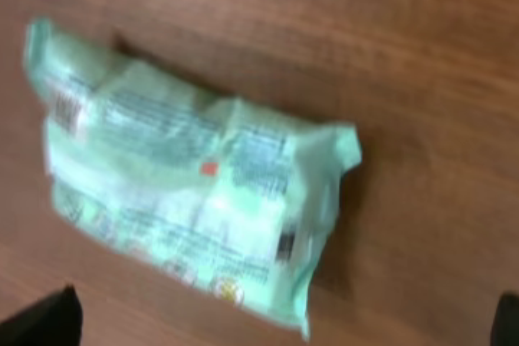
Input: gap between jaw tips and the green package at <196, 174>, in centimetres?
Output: 6.8 cm
